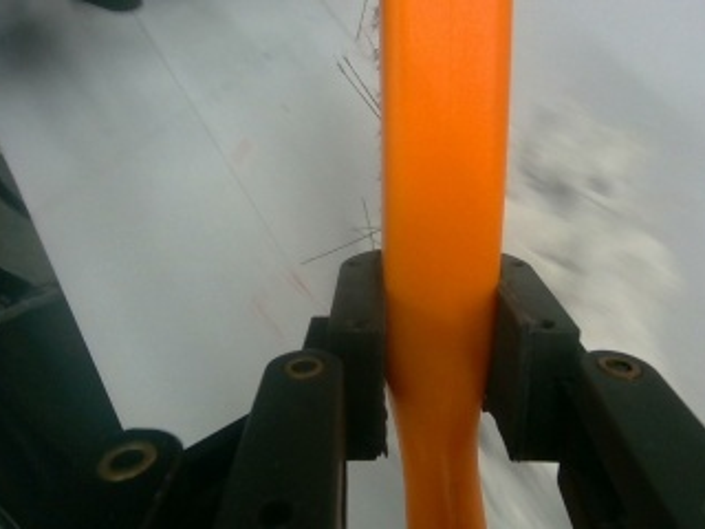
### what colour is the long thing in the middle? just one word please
orange

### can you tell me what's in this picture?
a black gripper is holding a long orange handle over a white surface, with a few thin dark bristles poking out beside it.

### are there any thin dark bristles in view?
yes, a few thin dark bristles are showing.

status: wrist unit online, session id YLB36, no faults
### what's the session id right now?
it's YLB36

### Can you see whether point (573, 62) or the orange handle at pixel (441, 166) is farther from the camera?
Point (573, 62).

